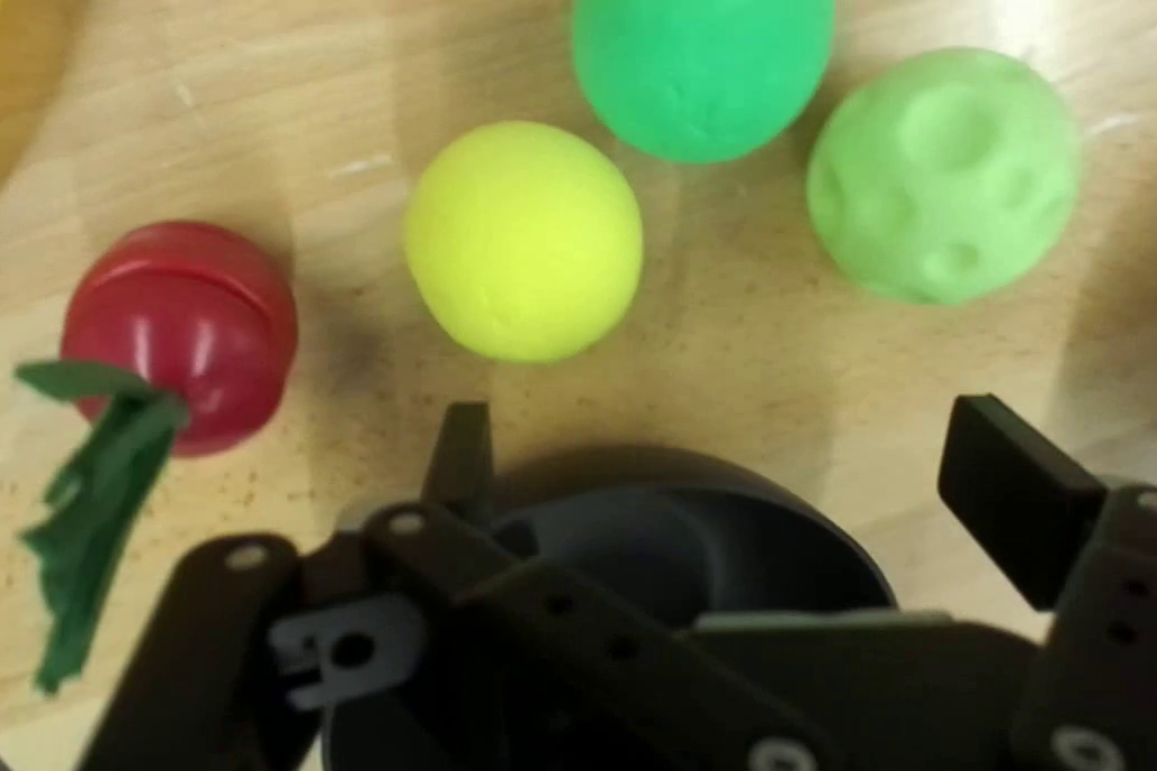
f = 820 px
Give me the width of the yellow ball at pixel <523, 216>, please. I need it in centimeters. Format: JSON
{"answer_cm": 5.6}

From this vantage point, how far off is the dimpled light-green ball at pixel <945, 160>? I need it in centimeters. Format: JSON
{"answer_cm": 18.9}

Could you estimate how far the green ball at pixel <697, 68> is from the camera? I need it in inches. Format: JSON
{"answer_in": 6.8}

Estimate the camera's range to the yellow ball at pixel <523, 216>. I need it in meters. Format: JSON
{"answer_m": 0.183}

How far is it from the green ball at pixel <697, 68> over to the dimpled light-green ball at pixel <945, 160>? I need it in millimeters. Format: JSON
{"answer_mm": 63}

